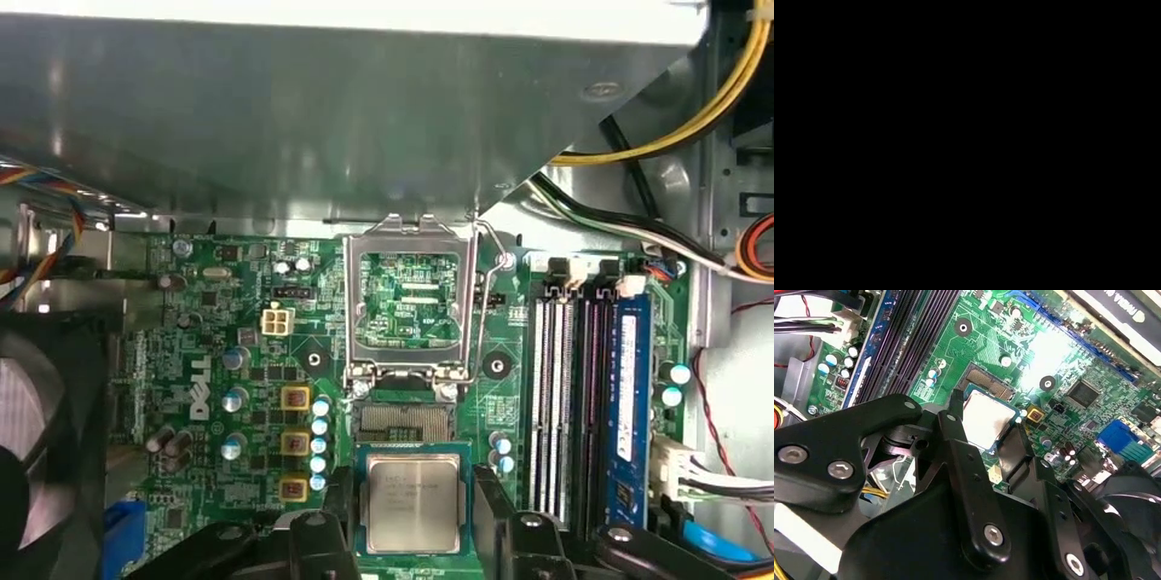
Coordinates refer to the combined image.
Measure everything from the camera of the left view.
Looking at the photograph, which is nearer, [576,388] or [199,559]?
[199,559]

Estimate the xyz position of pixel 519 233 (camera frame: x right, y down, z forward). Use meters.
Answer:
(0.057, -0.027, 0.206)

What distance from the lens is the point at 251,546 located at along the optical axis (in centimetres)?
10.0

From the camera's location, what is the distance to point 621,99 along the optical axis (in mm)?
73

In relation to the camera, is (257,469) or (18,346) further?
(257,469)

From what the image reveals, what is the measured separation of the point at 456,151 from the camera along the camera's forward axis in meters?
0.103

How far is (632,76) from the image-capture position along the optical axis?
0.065m

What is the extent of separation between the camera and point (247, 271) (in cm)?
19.6

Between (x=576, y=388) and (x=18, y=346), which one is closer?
(x=18, y=346)

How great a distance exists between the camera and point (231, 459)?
18.7 cm

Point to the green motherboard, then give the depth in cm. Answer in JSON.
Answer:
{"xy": [219, 364], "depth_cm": 19.6}

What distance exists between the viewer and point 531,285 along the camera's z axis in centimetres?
19.7

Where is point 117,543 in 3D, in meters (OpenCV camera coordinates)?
(-0.101, 0.093, 0.177)

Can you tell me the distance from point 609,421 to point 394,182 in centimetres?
13.1

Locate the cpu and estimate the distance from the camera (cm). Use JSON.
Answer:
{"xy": [413, 496], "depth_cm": 15.1}

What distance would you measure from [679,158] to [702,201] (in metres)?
0.021

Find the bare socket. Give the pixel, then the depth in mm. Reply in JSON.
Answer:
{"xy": [405, 421], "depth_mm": 194}

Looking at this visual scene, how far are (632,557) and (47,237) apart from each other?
187 mm

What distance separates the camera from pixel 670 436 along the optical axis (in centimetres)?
19.8

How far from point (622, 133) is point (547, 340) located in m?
0.100
